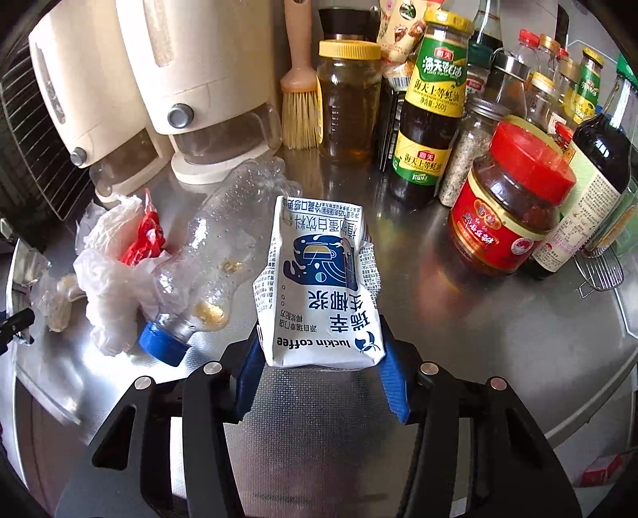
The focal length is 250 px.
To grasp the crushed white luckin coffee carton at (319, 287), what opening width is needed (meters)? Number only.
0.050

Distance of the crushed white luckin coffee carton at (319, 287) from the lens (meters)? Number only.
0.105

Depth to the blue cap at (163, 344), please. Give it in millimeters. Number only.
112

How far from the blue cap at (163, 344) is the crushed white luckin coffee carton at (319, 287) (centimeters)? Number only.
9.4

